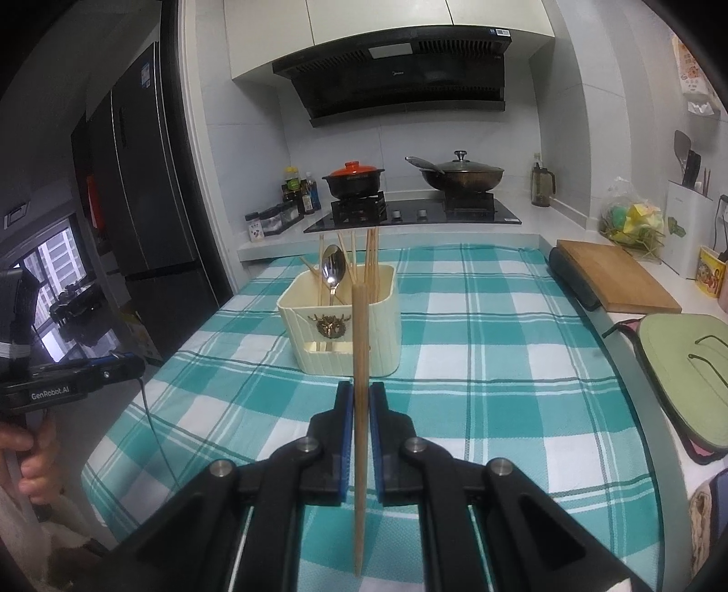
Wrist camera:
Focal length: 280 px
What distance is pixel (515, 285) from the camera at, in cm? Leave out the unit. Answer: 55.1
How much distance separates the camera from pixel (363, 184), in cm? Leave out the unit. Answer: 96.6
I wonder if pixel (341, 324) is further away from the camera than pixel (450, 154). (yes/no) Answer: No
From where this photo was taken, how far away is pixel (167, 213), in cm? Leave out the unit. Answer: 87.9
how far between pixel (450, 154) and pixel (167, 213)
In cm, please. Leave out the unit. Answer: 124.7
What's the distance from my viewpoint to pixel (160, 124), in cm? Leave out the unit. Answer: 66.1
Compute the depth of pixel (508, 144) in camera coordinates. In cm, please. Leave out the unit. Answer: 96.3
